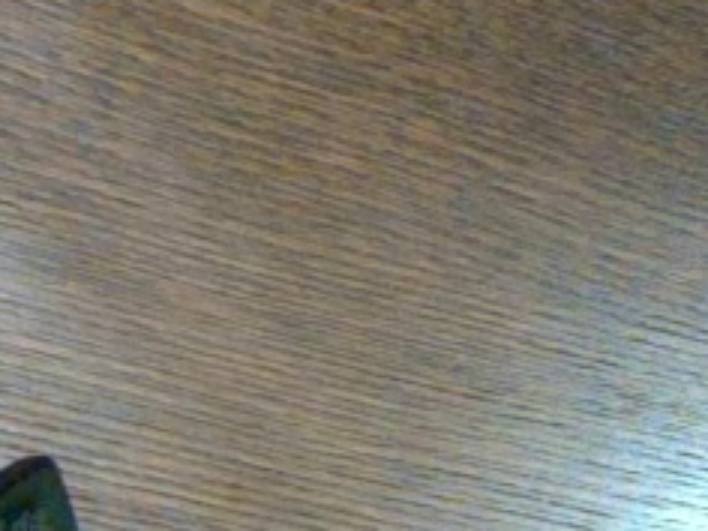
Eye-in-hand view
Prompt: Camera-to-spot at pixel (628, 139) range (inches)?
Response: 5.2 inches

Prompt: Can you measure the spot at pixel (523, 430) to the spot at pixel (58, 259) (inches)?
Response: 2.9 inches

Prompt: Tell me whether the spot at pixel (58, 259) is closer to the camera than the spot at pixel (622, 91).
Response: no

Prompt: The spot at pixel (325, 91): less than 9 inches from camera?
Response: yes

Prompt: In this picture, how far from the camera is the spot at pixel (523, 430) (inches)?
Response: 6.1 inches

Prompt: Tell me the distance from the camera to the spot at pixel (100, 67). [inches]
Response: 5.5 inches

